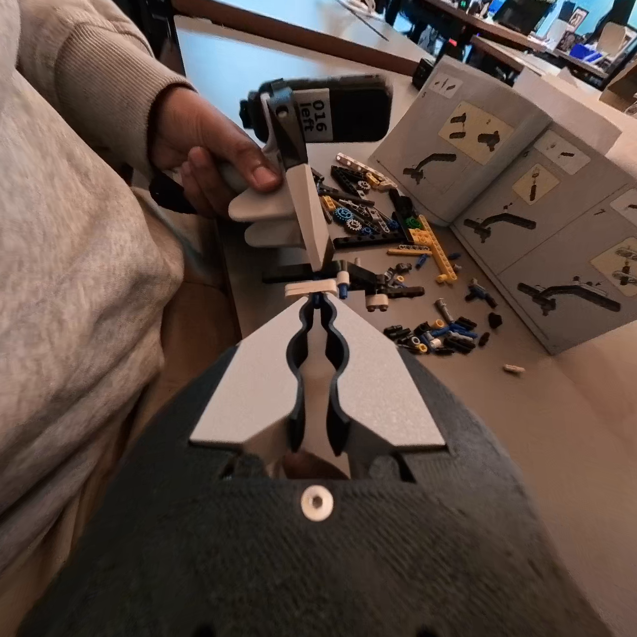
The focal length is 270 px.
i need the depth for pixel <413, 127>
Answer in centimetres. Number only.
=> 34.5
How far is pixel <328, 445> from the open instruction booklet at <517, 193> in centimetres? Number only.
=> 31.3
Is pixel <328, 445> in front of the open instruction booklet at <517, 193>, as seen from the camera?
=> Yes.
Report the depth value at pixel <47, 225>. Answer in centimetres. Number only.
=> 12.0
Estimate depth: pixel <584, 30>. Answer in centimetres. Number only.
=> 397.2
depth of pixel <456, 386>
Answer in centimetres. Number only.
=> 21.0
